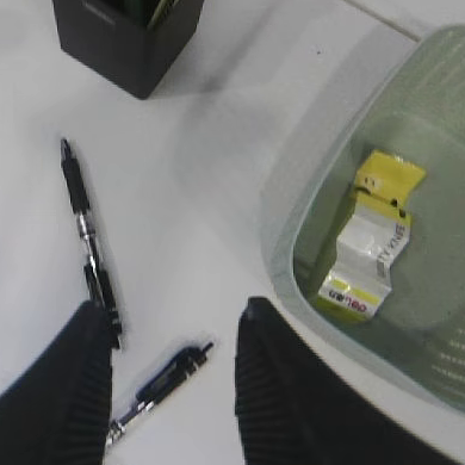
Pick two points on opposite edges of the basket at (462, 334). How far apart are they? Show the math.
Actual span ≈ 19.7 cm
Edges: (411, 55), (411, 390)
Apparent span = 390 - 55 = 335 px
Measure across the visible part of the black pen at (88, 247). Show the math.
Actual span ≈ 14.2 cm
Edges: (60, 141), (116, 349)
Apparent span = √((116 - 60)² + (349 - 141)²) = 215 px
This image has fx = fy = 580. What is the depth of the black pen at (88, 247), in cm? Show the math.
Depth = focal length × actual span / apparent span = 580 × 14.2 / 215 = 38.3 cm
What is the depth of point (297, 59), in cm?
43.7
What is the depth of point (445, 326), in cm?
39.0
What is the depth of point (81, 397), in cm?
8.5
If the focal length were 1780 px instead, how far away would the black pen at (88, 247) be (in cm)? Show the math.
Depth = focal length × actual span / apparent span = 1780 × 14.2 / 215 = 117.6 cm
